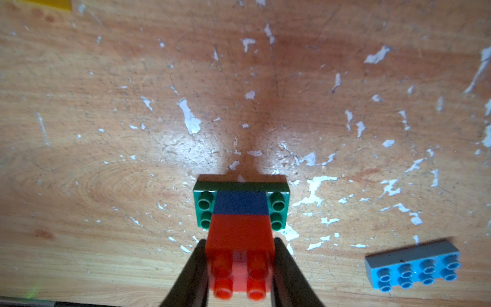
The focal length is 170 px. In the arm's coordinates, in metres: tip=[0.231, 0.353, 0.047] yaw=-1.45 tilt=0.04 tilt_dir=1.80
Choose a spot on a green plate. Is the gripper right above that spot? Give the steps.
Green plate: at (204, 205)
Spot straight below the gripper: (241, 247)
Error right in the picture ≈ -0.026 m
Error up in the picture ≈ 0.005 m
Picture right, in the arm's axes = (cos(yaw), sin(yaw)) = (cos(-1.45), sin(-1.45)) = (0.121, -0.993)
Picture up, in the arm's axes = (-sin(yaw), cos(yaw)) = (0.993, 0.121)
Move = error right × picture right + error up × picture up = -0.026 × (0.121, -0.993) + 0.005 × (0.993, 0.121) = (0.002, 0.026) m
Goal = tip + move = (0.231, 0.353) + (0.002, 0.026) = (0.233, 0.379) m
Distance to move = √(0.002² + 0.026²) = 0.026 m
Lined up (within 0.02 m)? 0.026 ≥ 0.02, so no
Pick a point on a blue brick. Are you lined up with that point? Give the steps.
Blue brick: at (240, 203)
Spot straight below the gripper: (241, 247)
Error right in the picture ≈ -0.001 m
Error up in the picture ≈ 0.015 m
Picture right, in the arm's axes = (cos(yaw), sin(yaw)) = (cos(-1.45), sin(-1.45)) = (0.121, -0.993)
Picture up, in the arm's axes = (-sin(yaw), cos(yaw)) = (0.993, 0.121)
Move = error right × picture right + error up × picture up = -0.001 × (0.121, -0.993) + 0.015 × (0.993, 0.121) = (0.015, 0.003) m
Goal = tip + move = (0.231, 0.353) + (0.015, 0.003) = (0.246, 0.356) m
Distance to move = √(0.015² + 0.003²) = 0.015 m
Lined up (within 0.02 m)? 0.015 < 0.02, so yes
